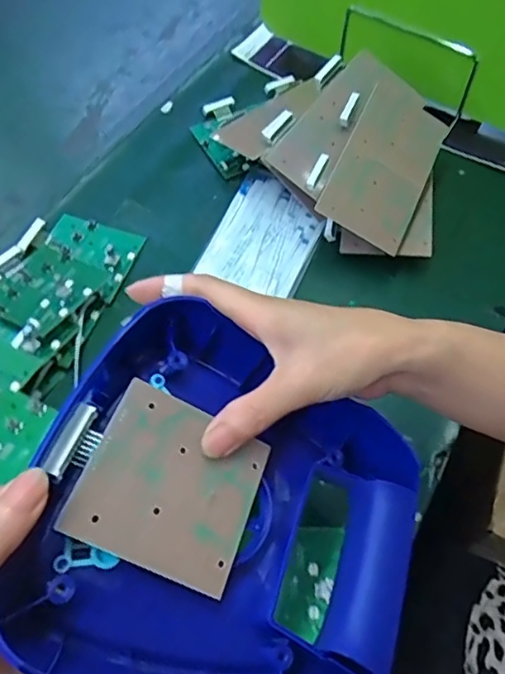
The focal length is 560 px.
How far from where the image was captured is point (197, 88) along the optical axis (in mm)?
617

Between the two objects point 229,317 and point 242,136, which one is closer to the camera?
point 229,317

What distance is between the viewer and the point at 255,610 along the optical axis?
0.275 m

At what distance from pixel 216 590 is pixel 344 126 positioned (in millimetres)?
400

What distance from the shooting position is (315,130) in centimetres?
50.8

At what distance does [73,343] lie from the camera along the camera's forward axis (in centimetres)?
45.9

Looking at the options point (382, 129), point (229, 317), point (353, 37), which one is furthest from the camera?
point (353, 37)

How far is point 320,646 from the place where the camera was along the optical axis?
26.3 centimetres

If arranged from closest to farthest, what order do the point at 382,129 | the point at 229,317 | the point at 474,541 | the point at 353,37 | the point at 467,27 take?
the point at 229,317 → the point at 467,27 → the point at 382,129 → the point at 353,37 → the point at 474,541

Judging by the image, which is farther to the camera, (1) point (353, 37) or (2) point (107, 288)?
(1) point (353, 37)

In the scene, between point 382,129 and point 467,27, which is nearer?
point 467,27

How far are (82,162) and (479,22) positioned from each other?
0.392m

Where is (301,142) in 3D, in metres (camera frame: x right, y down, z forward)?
(0.045, -0.178, 0.503)

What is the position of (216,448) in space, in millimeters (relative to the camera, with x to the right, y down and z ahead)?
(-17, 53, 277)

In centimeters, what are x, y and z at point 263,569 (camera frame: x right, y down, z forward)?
(0.6, 11.3, 28.4)

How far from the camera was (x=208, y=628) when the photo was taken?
267mm

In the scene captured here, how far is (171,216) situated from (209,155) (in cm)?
8.6

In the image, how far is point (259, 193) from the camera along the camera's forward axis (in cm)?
54.0

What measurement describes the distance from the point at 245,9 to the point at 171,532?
716 mm

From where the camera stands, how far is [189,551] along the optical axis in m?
0.265

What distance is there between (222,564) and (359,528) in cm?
7.2

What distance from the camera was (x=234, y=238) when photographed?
0.513 metres

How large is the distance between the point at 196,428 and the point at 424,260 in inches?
11.24
